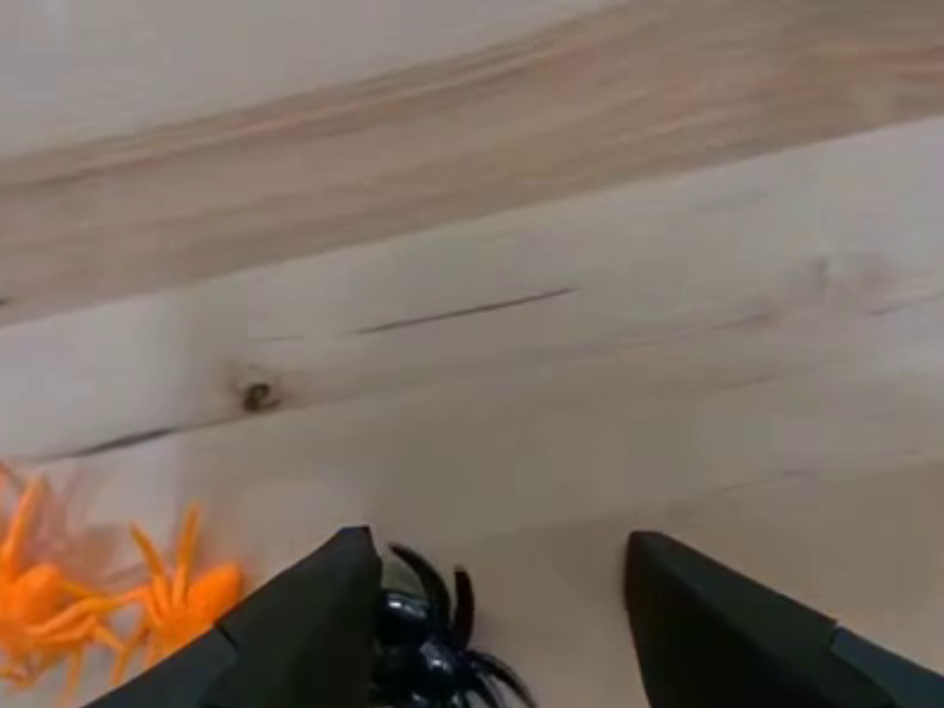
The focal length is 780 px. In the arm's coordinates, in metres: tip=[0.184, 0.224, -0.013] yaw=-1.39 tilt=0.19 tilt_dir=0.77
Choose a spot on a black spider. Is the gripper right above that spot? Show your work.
Black spider: pixel (435, 671)
Going straight down, the gripper lands at: (514, 569)
Gap right in the picture: about -0.011 m
Gap up in the picture: about -0.013 m
Picture right, in the arm's axes = (cos(yaw), sin(yaw)) = (cos(-1.39), sin(-1.39)) = (0.180, -0.984)
Picture up, in the arm's axes = (-sin(yaw), cos(yaw)) = (0.984, 0.180)
Move = gap right * picture right + gap up * picture up = -0.011 * (0.180, -0.984) + (-0.013) * (0.984, 0.180) = (-0.015, 0.008) m
New position = tip + move = (0.184, 0.224) + (-0.015, 0.008) = (0.169, 0.232) m
Length of the move = sqrt((-0.015)^2 + 0.008^2) = 0.017 m
Lined up (within 0.02 m)? 0.017 < 0.02, so yes
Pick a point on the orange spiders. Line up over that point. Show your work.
Orange spiders: pixel (34, 590)
Going straight down, the gripper lands at: (514, 569)
Gap right in the picture: about -0.066 m
Gap up in the picture: about -0.001 m
Picture right, in the arm's axes = (cos(yaw), sin(yaw)) = (cos(-1.39), sin(-1.39)) = (0.180, -0.984)
Picture up, in the arm's axes = (-sin(yaw), cos(yaw)) = (0.984, 0.180)
Move = gap right * picture right + gap up * picture up = -0.066 * (0.180, -0.984) + (-0.001) * (0.984, 0.180) = (-0.013, 0.065) m
New position = tip + move = (0.184, 0.224) + (-0.013, 0.065) = (0.171, 0.289) m
Length of the move = sqrt((-0.013)^2 + 0.065^2) = 0.066 m
Lined up before the move (within 0.02 m)? 0.066 >= 0.02, so no
